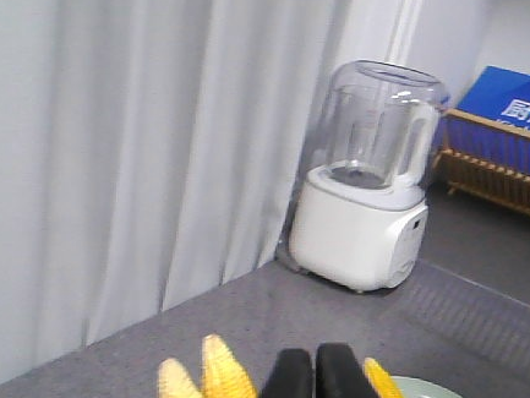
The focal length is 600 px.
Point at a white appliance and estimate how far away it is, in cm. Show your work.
Position in the image: (356, 233)
Endpoints: (343, 284), (400, 68)
Apparent size = √((400 − 343)² + (284 − 68)²) = 223 px
Physical size ≈ 37.4 cm
Distance = focal length × physical size ÷ apparent size = 600 × 37.4 ÷ 223 = 100.6 cm
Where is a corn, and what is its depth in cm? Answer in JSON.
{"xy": [389, 390], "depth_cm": 72.4}
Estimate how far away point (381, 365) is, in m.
0.863
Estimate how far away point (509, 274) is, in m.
1.244
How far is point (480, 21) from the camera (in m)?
1.502
